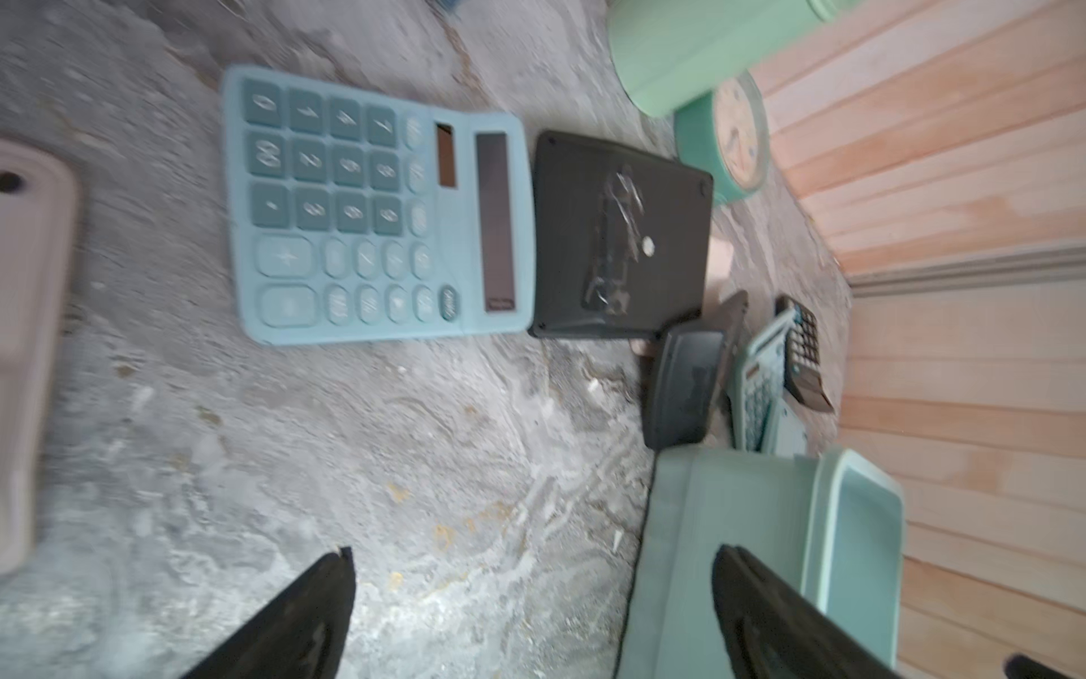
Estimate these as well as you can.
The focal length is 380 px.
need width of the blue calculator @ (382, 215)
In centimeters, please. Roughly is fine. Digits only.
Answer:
14
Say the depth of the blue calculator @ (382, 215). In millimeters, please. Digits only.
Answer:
194
